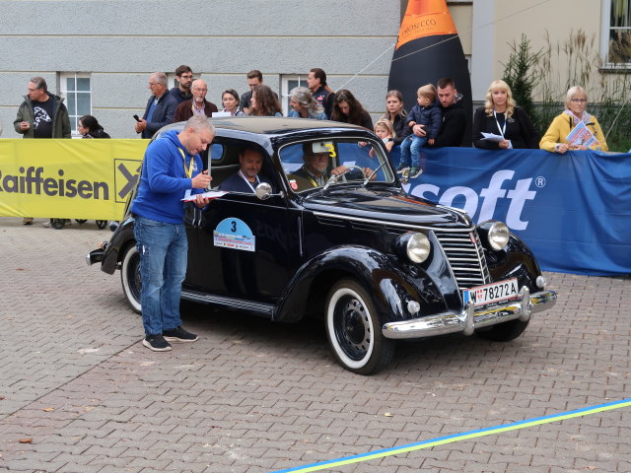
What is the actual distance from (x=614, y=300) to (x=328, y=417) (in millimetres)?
4289

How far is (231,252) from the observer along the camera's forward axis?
26.4 ft

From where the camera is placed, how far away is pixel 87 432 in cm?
592

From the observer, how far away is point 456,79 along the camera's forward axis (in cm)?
1509

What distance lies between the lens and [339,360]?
7.26 metres

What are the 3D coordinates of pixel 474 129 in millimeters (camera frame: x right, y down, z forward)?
(1772, -1191, 11219)

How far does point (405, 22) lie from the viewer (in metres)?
15.5

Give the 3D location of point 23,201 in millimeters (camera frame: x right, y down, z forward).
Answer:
(-4194, -502, 14461)

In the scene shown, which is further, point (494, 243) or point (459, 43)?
point (459, 43)

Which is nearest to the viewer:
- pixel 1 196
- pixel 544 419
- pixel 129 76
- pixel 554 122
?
pixel 544 419

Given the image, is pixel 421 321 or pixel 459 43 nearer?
pixel 421 321

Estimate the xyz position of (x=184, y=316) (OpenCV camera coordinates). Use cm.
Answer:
(-115, 71, 889)

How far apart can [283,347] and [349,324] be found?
89cm

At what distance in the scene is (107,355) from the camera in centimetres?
762

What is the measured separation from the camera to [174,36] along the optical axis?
17750mm

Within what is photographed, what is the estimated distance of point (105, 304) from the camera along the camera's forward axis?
9367mm

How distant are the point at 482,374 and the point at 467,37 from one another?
34.3 feet

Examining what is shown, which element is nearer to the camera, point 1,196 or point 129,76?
point 1,196

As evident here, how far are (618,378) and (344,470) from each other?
8.42ft

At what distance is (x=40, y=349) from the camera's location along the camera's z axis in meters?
7.79

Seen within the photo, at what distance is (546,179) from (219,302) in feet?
14.0

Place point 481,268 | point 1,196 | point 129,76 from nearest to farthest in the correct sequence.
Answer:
1. point 481,268
2. point 1,196
3. point 129,76

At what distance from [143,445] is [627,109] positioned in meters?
11.2
